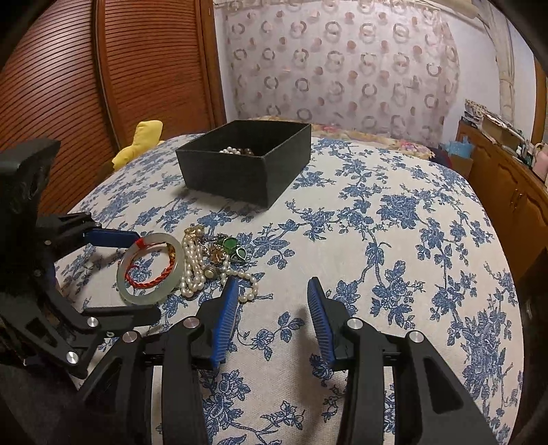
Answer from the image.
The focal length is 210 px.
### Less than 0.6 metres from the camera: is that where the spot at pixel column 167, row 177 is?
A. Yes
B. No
A. Yes

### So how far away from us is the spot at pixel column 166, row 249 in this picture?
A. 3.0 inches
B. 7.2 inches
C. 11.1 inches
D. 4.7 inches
B. 7.2 inches

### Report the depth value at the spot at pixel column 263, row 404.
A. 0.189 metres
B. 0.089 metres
B. 0.089 metres

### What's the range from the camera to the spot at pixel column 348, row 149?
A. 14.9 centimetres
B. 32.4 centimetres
B. 32.4 centimetres

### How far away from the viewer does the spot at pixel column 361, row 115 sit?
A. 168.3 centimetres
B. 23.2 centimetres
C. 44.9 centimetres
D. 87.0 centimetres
A. 168.3 centimetres

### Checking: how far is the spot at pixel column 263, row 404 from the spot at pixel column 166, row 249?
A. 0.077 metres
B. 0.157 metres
B. 0.157 metres

